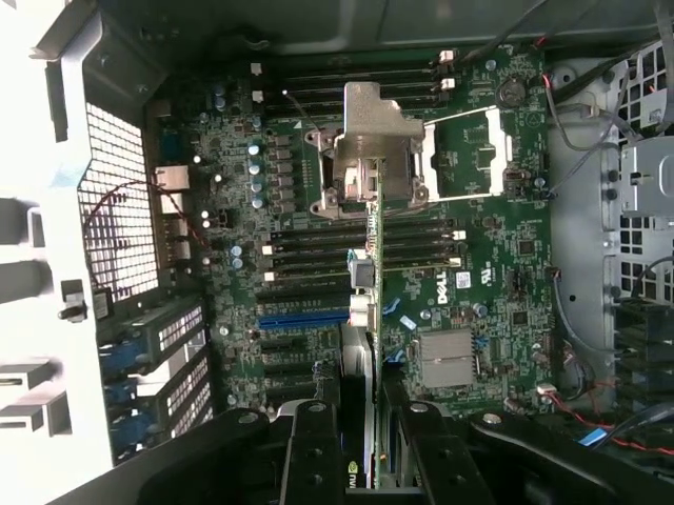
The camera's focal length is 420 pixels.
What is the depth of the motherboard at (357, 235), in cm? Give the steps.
Physical size ~ 27.7 cm
Endpoints: (203, 241), (548, 228)
Size in pixels = sqrt((548 - 203)**2 + (241 - 228)**2) = 345 px
Depth = focal length * physical size / size in pixels = 420 * 27.7 / 345 = 33.7 cm
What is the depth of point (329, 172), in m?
0.33
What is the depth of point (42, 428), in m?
0.36
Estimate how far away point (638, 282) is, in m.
0.31
